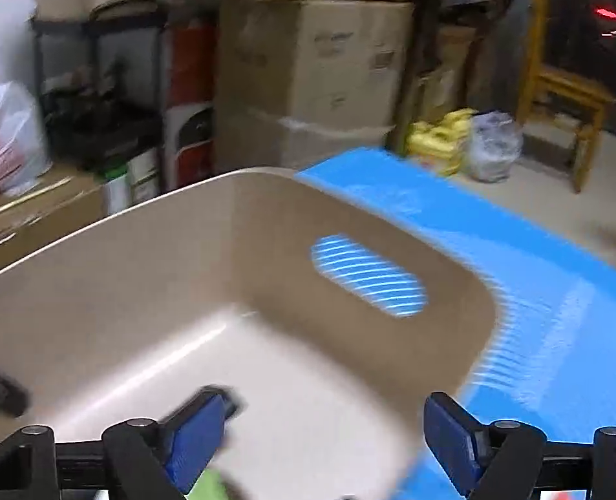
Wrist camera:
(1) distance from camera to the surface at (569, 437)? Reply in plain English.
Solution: Roughly 300 millimeters.
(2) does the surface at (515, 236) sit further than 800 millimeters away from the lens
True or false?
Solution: False.
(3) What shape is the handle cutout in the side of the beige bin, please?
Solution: A rounded, elongated oval
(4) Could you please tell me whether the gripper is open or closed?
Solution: It is open
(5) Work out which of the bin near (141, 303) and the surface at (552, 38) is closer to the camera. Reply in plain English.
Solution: That would be the bin near (141, 303).
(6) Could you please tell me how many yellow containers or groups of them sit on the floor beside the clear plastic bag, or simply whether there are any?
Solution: Yes, there is at least one
